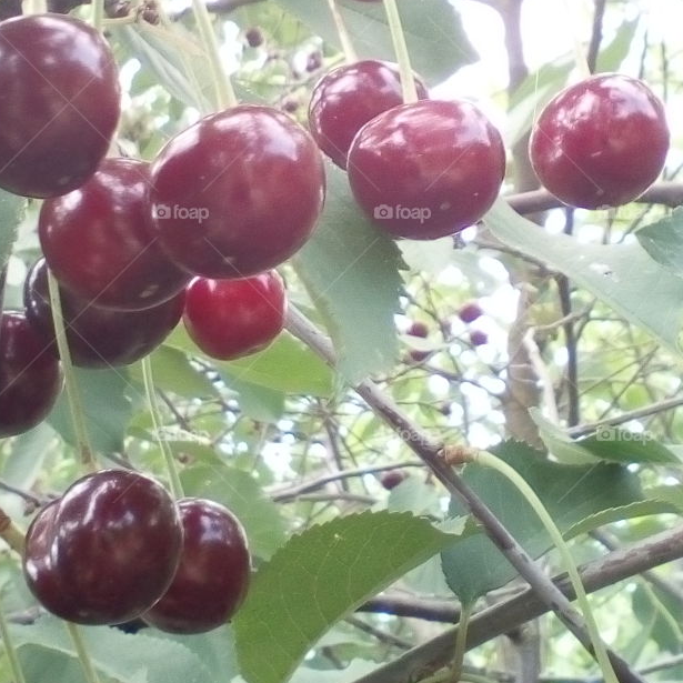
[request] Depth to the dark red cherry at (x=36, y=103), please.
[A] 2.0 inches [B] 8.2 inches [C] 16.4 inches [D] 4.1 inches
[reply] B
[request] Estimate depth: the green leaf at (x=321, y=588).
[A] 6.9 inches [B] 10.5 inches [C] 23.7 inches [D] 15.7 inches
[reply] B
